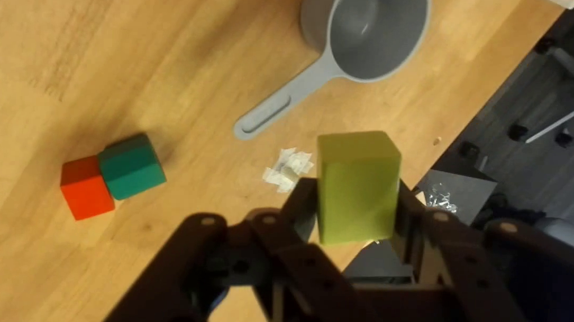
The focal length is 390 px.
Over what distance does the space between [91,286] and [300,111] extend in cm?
24.9

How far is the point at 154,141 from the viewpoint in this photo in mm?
309

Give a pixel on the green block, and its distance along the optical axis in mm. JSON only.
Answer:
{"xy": [131, 168], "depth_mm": 274}

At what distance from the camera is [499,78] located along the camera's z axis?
0.443 m

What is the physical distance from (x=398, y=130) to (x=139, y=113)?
263 millimetres

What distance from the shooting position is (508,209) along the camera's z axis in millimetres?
2050

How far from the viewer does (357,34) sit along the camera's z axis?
33.1 cm

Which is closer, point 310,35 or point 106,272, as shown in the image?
point 310,35

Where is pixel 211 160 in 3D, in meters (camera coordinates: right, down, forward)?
(-0.067, 0.000, 0.339)

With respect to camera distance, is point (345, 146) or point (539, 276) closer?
point (539, 276)

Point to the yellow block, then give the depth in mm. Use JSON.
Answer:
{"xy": [358, 195], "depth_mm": 139}

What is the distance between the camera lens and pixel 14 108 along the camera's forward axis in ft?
0.833

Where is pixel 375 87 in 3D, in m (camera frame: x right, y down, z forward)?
(0.085, -0.071, 0.376)

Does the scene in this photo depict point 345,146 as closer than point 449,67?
Yes

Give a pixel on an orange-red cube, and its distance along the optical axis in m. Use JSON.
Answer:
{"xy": [88, 189], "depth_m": 0.268}

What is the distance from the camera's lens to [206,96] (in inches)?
12.11

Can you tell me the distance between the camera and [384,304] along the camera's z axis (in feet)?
0.300

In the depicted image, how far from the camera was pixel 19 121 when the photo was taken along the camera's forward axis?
0.850ft

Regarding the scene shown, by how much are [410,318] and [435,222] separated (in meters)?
0.050

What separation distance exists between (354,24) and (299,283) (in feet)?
0.929
